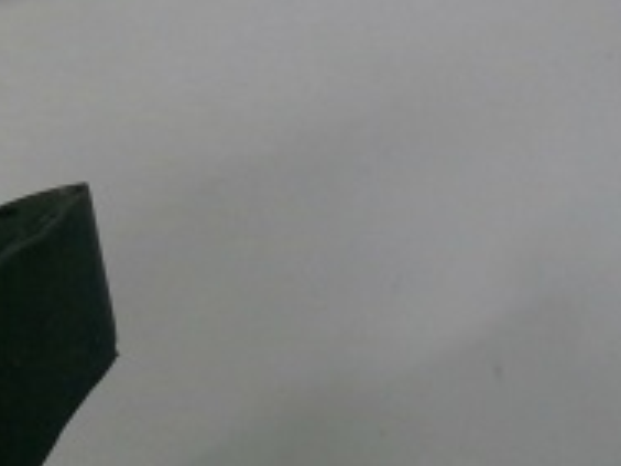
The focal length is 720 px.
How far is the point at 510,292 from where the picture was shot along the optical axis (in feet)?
0.51

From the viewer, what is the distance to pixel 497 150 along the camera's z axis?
0.18 metres

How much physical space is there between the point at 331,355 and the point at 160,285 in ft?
0.13

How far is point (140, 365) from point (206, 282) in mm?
22

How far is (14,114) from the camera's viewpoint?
180 mm

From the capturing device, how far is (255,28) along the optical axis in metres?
0.20

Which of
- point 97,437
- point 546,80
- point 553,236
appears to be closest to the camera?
point 97,437

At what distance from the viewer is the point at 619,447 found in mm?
136

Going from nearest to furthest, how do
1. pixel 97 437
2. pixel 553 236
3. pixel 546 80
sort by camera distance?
pixel 97 437 → pixel 553 236 → pixel 546 80

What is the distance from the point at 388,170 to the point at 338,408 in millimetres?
60

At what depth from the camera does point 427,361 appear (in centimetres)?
14.6

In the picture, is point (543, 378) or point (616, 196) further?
point (616, 196)

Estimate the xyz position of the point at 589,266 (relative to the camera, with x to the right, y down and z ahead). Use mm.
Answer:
(64, 8, 158)

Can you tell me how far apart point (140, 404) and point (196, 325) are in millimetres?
19

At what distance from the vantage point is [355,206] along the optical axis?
16.7 centimetres

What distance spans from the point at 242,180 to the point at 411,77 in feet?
0.18

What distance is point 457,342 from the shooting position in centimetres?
14.9

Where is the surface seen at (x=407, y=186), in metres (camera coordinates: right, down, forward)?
(0.024, -0.011, 0.170)

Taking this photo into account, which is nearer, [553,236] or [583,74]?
[553,236]

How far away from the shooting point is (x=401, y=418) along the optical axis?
14.0cm

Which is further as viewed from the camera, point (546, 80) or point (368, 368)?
point (546, 80)

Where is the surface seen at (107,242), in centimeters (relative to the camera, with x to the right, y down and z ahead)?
(-4.3, 0.2, 16.1)
